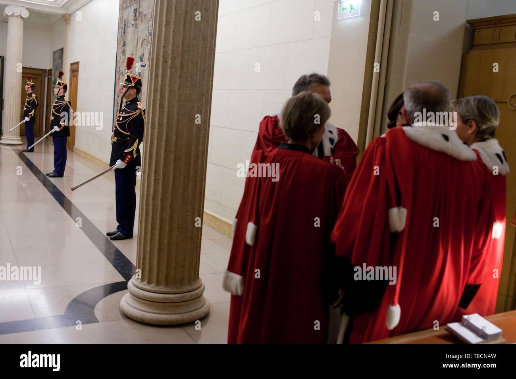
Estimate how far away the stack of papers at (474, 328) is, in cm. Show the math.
Edges: (449, 332), (496, 325)
Real span: about 17.2 cm
Apparent span = sqrt((496 - 449)^2 + (332 - 325)^2) = 48 px
Focal length: about 460 px
Distance = focal length * real span / apparent span = 460 * 17.2 / 48 = 164.8 cm
